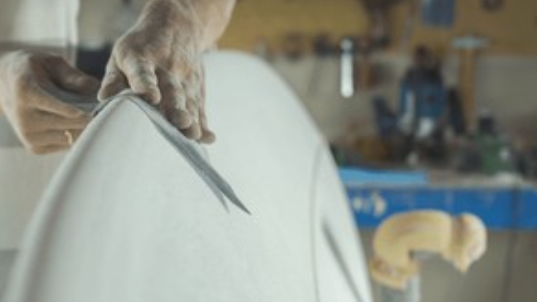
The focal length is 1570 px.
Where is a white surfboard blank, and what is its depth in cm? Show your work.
Position in the image: (184, 223)
Edge pixels: (26, 238), (342, 190)
Size in the image = sqrt((342 - 26)^2 + (238 - 190)^2) = 320 px
True size: about 43.0 cm
Distance = focal length * true size / size in the image = 1570 * 43.0 / 320 = 211.0 cm
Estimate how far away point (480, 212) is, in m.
2.865
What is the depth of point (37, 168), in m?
2.556
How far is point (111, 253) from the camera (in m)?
1.940
